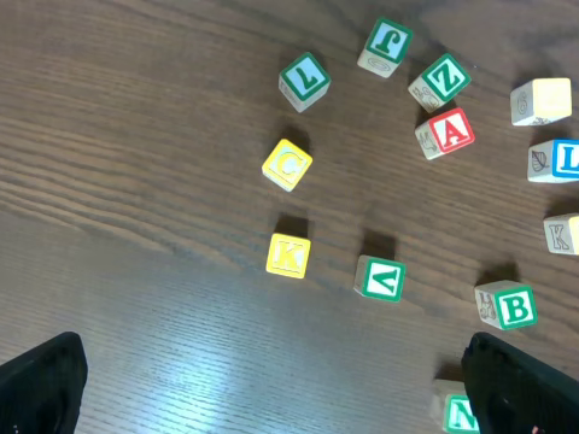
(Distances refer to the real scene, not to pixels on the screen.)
Give an estimate of the distance between point <202, 215> and point <221, 203>. Tell me briefly.
Somewhere around 19 millimeters.
How far from the camera would you say point <202, 215> is? Answer in a sentence.
The depth is 330 millimeters.
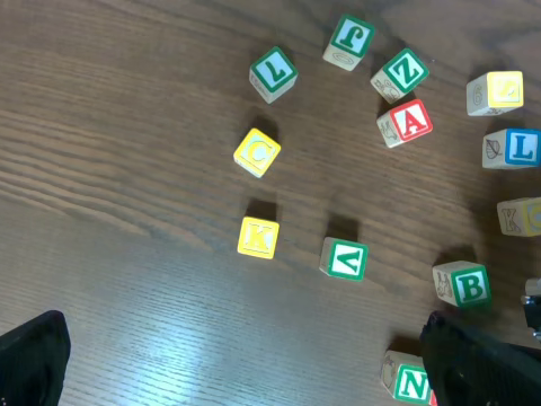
Give an estimate of the distance between point <263, 307> and point <139, 56>. Tell me briefly.
Somewhere around 256 millimeters.
How far from the camera would you say point <485, 228> is? Answer in a sentence.
The depth is 350 millimeters.
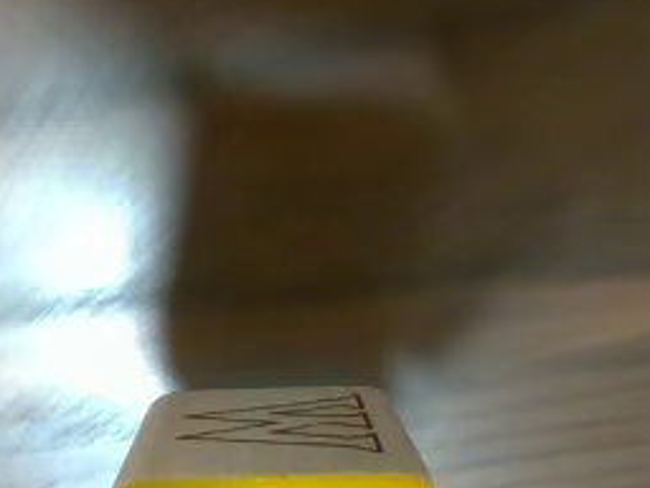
Give an estimate of the distance between point <349, 80> and point <349, 352>. Tell me briefly.
Somewhere around 37 millimeters.
How far from the camera would you say point <349, 80> is? Answer in a sentence.
The depth is 92 millimeters.
